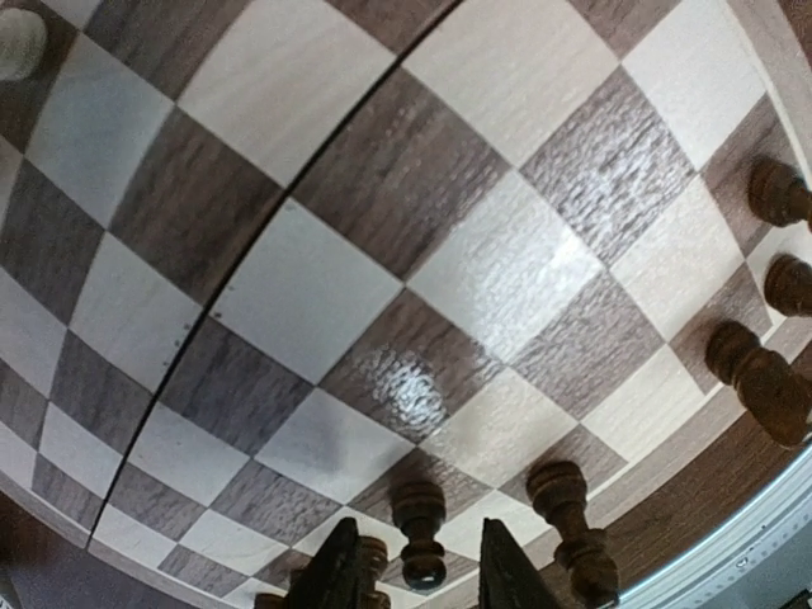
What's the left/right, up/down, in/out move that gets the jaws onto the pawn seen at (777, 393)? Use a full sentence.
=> The end effector reaches the pawn seen at (777, 393) with its fingertips after moving 0.082 meters to the right, 0.040 meters up and 0.003 meters back.
